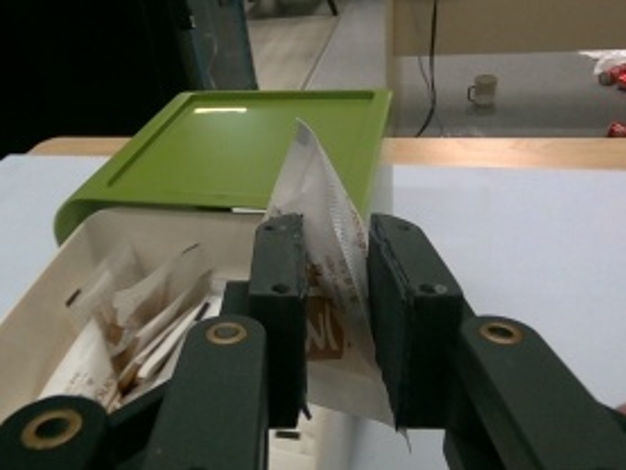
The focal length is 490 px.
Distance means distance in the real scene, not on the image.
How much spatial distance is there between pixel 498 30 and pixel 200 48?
86.9 cm

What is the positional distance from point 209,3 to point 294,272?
5.832 ft

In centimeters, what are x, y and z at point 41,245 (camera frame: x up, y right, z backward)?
(-0.9, -23.4, -41.4)

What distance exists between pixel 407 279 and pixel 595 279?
11.67 inches

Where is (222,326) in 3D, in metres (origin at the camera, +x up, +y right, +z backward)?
(-0.014, -0.014, -0.073)

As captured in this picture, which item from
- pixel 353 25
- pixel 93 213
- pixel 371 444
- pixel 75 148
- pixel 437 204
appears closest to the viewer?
pixel 93 213

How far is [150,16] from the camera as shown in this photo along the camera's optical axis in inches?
49.93

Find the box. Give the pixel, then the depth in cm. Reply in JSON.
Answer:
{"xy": [21, 340], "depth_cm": 19.7}

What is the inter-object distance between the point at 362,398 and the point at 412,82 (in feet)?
5.651

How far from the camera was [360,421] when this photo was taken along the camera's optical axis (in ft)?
0.867

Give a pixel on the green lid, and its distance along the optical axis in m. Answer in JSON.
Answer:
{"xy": [236, 152], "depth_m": 0.249}

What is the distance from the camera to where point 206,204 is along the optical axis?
0.683 ft

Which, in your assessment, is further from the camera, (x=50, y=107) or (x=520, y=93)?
(x=520, y=93)

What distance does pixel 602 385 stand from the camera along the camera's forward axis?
0.267 meters

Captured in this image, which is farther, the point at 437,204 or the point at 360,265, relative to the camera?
the point at 437,204

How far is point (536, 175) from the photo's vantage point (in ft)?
1.369

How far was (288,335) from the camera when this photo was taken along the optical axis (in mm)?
77

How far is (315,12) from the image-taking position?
117.52 inches

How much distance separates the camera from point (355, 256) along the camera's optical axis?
102 millimetres
